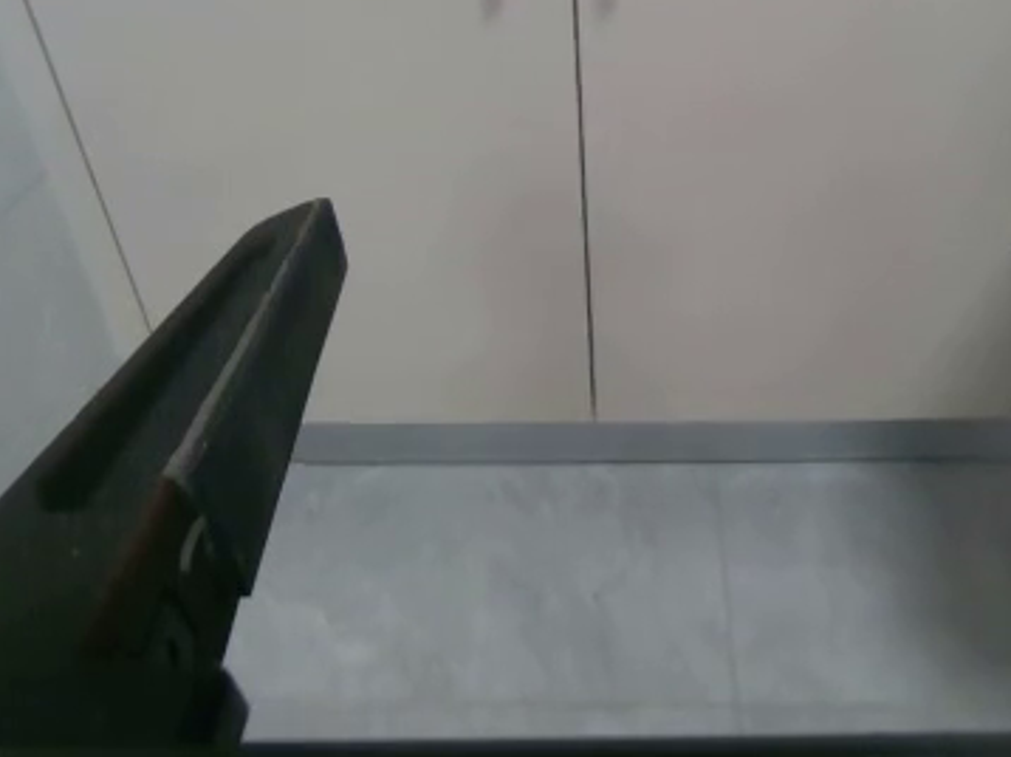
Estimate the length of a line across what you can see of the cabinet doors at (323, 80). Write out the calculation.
Actual size ≈ 38.6 cm
Endpoints: (63, 91), (576, 70)
Apparent size = sqrt((576 - 63)^2 + (91 - 70)^2) = 513 px
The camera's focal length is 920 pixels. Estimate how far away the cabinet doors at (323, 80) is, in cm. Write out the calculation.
Depth = focal length * actual size / apparent size = 920 * 38.6 / 513 = 69.2 cm
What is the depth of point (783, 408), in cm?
88.5
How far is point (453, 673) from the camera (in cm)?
78.3
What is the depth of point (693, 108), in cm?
70.1
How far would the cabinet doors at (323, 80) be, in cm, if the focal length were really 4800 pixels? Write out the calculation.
Depth = focal length * actual size / apparent size = 4800 * 38.6 / 513 = 361.2 cm
